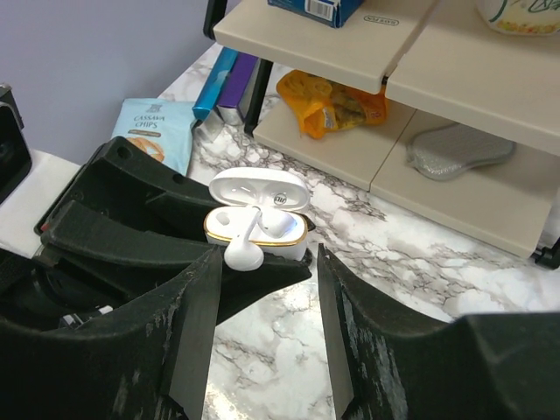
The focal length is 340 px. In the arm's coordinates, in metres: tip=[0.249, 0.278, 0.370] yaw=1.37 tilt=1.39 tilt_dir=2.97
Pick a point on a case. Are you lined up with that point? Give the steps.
Case: pixel (284, 245)
Where the gripper would land, going straight down: (281, 279)
Offset right in the image ≈ 0.004 m
Offset up in the image ≈ 0.013 m
Image right, in the arm's axes = (cos(yaw), sin(yaw)) = (cos(1.37), sin(1.37)) = (0.199, 0.980)
Image up, in the arm's axes = (-sin(yaw), cos(yaw)) = (-0.980, 0.199)
Move = offset right × image right + offset up × image up = 0.004 × (0.199, 0.980) + 0.013 × (-0.980, 0.199) = (-0.012, 0.007) m
Target = tip + move = (0.249, 0.278) + (-0.012, 0.007) = (0.237, 0.285) m
Length of the move = √((-0.012)² + 0.007²) = 0.014 m
Lined up (within 0.02 m)? 0.014 < 0.02, so yes
